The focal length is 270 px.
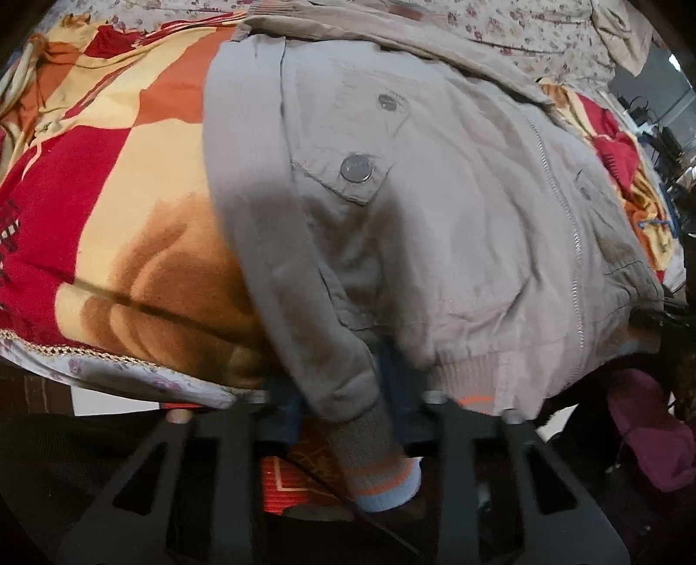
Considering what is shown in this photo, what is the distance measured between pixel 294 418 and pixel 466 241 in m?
0.113

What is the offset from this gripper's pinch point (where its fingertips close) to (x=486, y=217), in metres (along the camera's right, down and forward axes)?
(0.081, -0.074, 0.004)

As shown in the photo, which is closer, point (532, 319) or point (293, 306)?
point (293, 306)

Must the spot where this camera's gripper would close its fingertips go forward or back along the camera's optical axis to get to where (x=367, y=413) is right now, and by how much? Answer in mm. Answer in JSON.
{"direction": "back", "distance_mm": 32}

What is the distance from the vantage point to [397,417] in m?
0.077

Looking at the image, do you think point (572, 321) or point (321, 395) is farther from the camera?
point (572, 321)

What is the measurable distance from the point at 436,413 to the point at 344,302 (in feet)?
0.198

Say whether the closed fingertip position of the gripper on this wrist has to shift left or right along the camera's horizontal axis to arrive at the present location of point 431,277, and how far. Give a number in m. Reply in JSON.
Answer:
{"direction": "right", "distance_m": 0.038}

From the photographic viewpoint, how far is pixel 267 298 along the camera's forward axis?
99 mm

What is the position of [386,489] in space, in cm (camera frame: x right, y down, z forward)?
(1.9, 9.2, 9.5)

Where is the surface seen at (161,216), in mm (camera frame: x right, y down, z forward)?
(-95, -35, 112)

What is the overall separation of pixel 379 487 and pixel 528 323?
11.5 centimetres

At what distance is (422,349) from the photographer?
0.111 m

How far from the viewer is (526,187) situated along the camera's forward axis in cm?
14.3

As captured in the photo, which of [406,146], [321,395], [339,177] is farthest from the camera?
[406,146]

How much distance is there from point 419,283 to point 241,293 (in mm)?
79

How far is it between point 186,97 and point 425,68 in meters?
0.200

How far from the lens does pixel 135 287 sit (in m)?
0.102

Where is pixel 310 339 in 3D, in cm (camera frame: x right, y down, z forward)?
(-1.2, 2.0, 9.7)

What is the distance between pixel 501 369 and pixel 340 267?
0.098m

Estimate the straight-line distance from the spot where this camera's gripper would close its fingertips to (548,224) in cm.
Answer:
15.6

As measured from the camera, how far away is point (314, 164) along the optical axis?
0.118 m

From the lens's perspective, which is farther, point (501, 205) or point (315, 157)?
point (501, 205)

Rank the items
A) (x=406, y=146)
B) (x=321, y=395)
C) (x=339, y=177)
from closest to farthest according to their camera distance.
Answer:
(x=321, y=395), (x=339, y=177), (x=406, y=146)

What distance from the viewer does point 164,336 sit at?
0.104 m

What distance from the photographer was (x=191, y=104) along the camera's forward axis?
0.130m

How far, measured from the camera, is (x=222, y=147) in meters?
0.112
